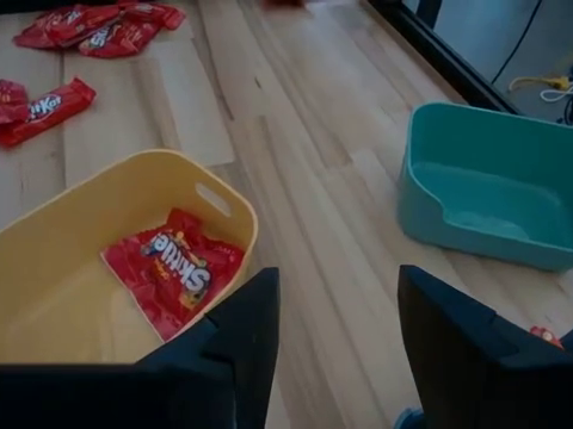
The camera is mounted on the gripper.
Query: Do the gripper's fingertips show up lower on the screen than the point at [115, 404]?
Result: No
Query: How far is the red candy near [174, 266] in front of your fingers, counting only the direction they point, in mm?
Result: Roughly 121mm
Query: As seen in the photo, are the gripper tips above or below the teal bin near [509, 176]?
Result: Below
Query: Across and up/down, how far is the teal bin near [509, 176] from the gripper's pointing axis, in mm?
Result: Right 171mm and down 27mm
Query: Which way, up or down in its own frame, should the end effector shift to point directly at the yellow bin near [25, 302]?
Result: Down
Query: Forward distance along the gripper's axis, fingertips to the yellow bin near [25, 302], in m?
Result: Roughly 0.10m
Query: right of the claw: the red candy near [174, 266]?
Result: No
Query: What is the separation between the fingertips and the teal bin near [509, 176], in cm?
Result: Roughly 28cm
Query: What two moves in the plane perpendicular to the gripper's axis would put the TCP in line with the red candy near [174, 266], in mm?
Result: Left 85mm and down 58mm
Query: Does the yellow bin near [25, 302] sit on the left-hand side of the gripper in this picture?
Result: Yes
